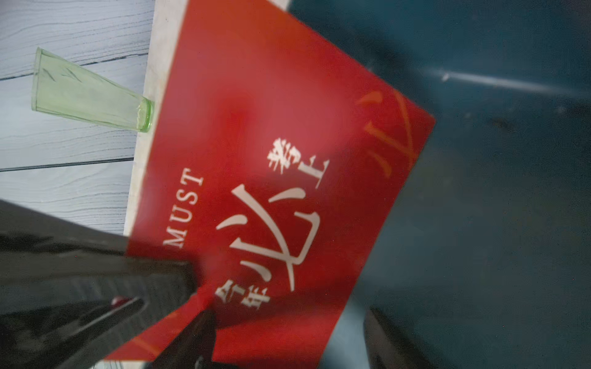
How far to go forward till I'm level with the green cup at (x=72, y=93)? 26.0 centimetres
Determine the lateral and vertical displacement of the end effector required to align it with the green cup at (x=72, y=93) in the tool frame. left: 31.8 centimetres, up: 7.5 centimetres
